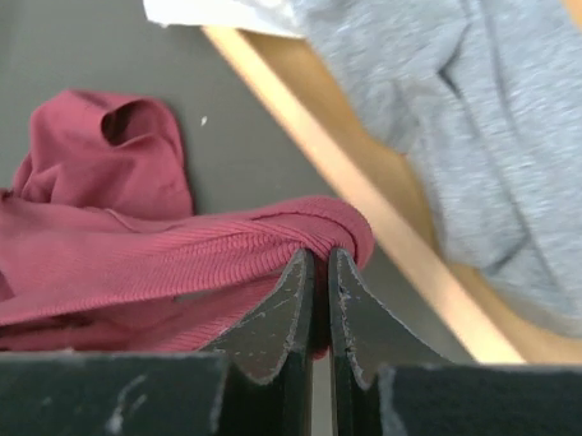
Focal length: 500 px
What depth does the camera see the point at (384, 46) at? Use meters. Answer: 0.277 m.
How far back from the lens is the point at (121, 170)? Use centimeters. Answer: 35.0 cm.
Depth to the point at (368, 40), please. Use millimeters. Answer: 277 mm.
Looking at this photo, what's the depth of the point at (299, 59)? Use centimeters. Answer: 31.9 cm.
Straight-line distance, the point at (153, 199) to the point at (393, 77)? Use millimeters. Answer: 175 mm.
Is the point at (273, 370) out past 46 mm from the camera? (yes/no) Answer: Yes.
